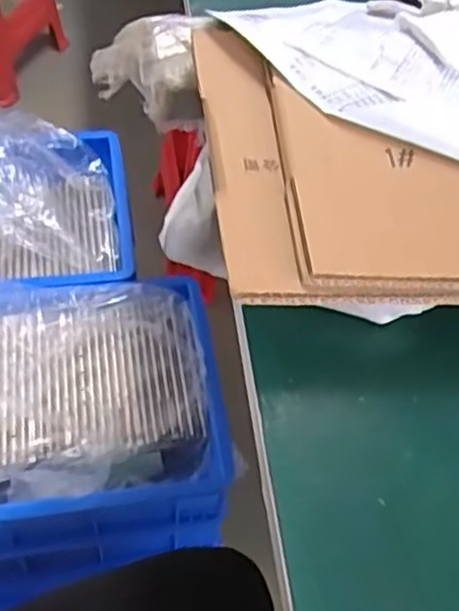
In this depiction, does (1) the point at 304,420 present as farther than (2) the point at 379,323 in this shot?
No

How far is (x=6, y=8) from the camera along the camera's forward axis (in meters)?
1.887

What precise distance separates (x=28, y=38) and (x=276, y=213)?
166.3 cm

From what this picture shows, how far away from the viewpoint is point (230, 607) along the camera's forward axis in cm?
57.3

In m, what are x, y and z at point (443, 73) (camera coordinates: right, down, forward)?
(0.174, -0.188, 0.567)

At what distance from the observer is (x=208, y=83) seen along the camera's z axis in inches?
21.43

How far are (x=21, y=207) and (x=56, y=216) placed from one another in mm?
45

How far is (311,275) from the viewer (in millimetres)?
431

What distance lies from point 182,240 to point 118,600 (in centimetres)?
30.2

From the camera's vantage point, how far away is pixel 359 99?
530 millimetres

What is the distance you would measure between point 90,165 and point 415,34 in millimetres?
599

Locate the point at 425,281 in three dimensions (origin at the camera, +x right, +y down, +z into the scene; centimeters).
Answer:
(12.5, -1.5, 43.9)

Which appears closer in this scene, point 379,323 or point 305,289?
point 305,289

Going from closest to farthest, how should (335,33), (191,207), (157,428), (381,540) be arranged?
(381,540)
(191,207)
(335,33)
(157,428)

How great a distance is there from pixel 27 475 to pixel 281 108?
486 millimetres

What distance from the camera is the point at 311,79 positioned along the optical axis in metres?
0.541

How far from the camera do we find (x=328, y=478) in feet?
1.352

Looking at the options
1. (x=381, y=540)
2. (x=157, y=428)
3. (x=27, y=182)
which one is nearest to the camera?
(x=381, y=540)

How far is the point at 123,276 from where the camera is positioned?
0.932m

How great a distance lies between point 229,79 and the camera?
21.44 inches

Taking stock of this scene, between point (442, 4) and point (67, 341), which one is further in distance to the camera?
point (67, 341)

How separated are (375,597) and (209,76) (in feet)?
1.283

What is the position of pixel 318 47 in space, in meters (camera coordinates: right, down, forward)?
(0.072, -0.205, 0.560)
